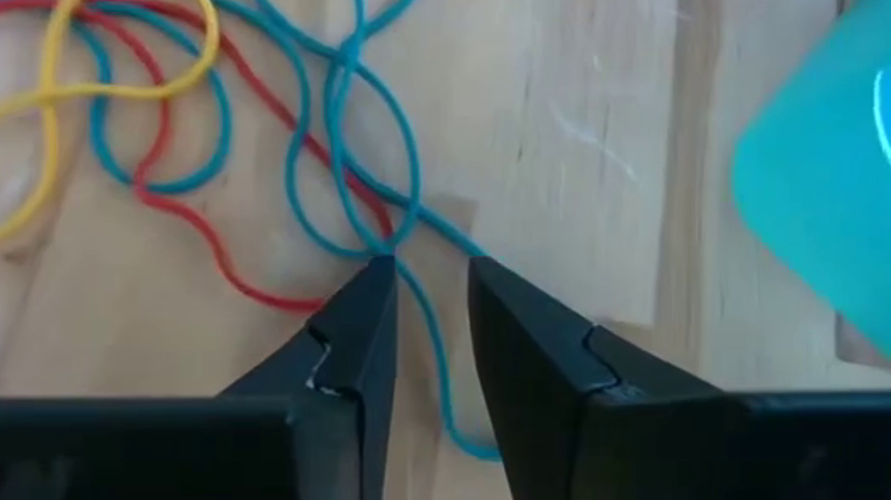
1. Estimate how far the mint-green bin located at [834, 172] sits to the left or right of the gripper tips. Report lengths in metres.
Right: 0.068 metres.
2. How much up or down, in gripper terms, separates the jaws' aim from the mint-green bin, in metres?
Up: 0.025 metres.
